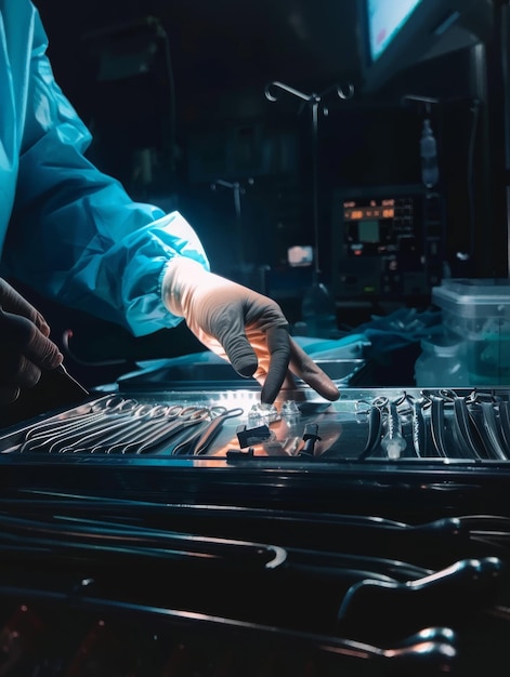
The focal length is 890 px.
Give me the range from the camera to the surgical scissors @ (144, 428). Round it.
Roughly 74cm.
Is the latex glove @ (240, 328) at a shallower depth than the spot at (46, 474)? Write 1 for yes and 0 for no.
0
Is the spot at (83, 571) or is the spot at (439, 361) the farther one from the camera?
I think the spot at (439, 361).
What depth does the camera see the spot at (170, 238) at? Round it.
The depth is 97cm.
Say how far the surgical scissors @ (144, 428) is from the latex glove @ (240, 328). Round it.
Around 16cm.
